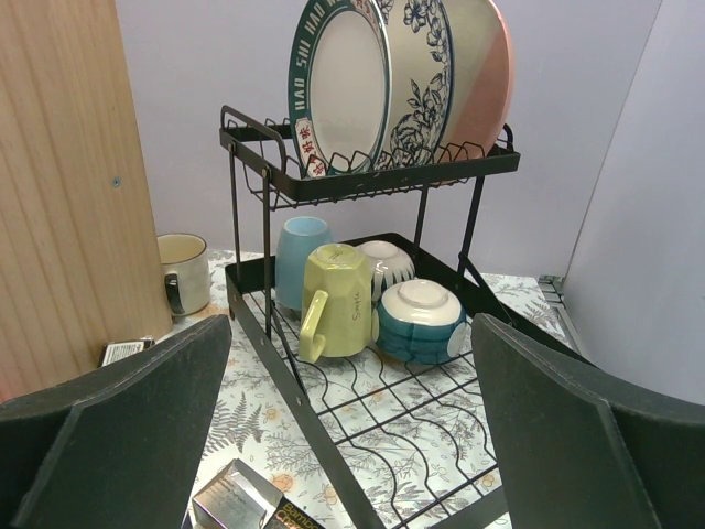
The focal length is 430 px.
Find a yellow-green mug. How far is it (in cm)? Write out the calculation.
Position in the image: (336, 327)
Edge pixels: (335, 244), (335, 356)
Span in pixels = 356 − 244 = 112 px
Actual span ≈ 12.5 cm
Distance from the camera = focal length × actual span ÷ span in pixels = 430 × 12.5 ÷ 112 = 48.0 cm
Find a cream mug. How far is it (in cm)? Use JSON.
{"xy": [182, 250], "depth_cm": 58.9}
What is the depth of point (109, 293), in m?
0.455
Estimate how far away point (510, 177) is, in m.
0.662
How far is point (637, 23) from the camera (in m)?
0.547
